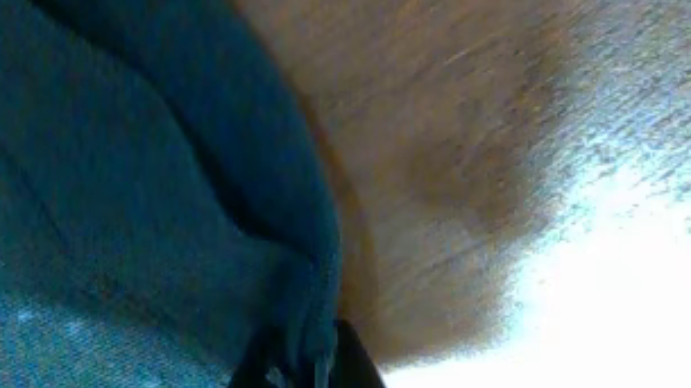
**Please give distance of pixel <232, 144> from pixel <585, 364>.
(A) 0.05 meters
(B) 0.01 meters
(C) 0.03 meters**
(A)

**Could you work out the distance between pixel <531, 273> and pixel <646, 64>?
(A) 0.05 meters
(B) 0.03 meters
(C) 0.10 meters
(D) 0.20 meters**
(B)

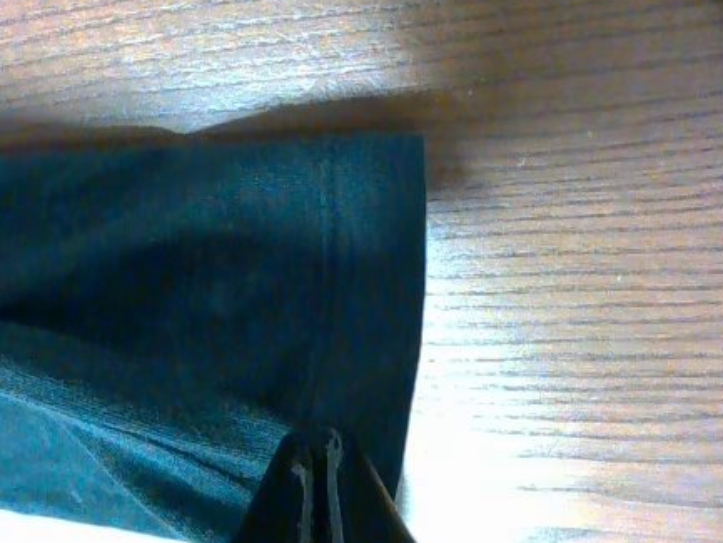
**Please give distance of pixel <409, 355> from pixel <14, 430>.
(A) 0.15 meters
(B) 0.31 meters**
(A)

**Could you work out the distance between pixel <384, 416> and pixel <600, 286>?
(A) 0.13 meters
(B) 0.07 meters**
(B)

